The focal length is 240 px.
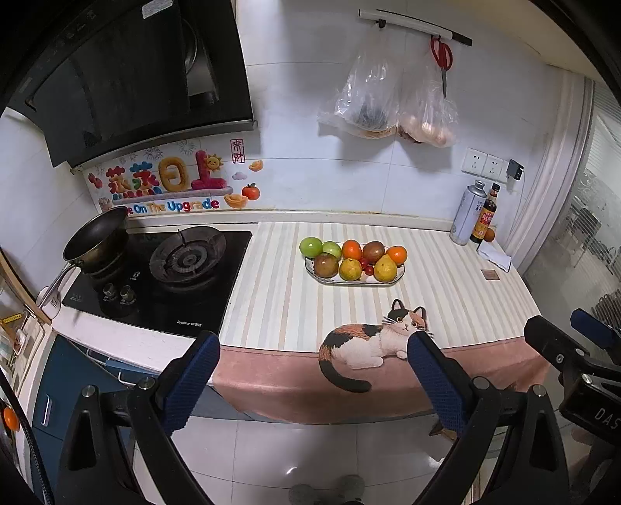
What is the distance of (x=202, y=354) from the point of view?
93 mm

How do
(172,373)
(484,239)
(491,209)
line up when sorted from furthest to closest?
(484,239)
(491,209)
(172,373)

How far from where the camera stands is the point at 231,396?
456 millimetres

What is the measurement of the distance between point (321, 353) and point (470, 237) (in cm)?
73.6

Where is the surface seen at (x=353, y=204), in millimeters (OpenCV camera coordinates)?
(139, -200, 780)

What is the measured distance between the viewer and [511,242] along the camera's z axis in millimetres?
725

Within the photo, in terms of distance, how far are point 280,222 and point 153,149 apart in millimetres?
537

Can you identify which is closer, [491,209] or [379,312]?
[379,312]

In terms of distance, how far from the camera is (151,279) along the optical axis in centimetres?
60.4

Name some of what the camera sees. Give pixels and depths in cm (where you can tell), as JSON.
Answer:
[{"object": "pan", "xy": [95, 237]}, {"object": "black gas hob", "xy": [186, 280], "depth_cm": 54.6}, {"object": "oval glass plate", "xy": [400, 272]}, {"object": "spray can", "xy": [468, 214], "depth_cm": 67.8}]

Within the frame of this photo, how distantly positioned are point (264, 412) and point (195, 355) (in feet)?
1.802

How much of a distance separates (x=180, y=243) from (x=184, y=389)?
28.48 inches

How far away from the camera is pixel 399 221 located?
804 mm

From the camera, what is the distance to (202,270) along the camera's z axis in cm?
58.3

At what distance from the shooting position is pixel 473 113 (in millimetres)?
500

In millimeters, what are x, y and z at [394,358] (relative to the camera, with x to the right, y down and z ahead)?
(178, 204, 467)

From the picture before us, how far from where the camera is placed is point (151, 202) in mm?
757

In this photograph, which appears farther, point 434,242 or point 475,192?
point 434,242
